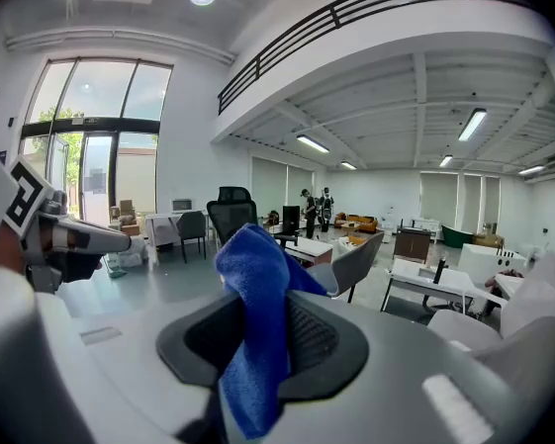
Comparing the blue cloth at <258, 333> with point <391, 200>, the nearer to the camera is the blue cloth at <258, 333>.
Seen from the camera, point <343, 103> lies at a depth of 1.91 m.
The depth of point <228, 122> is 2.36 m.
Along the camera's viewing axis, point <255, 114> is 2.00 m out.
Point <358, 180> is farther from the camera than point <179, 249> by 2.51 m.
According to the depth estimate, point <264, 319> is 0.09 m from the camera.
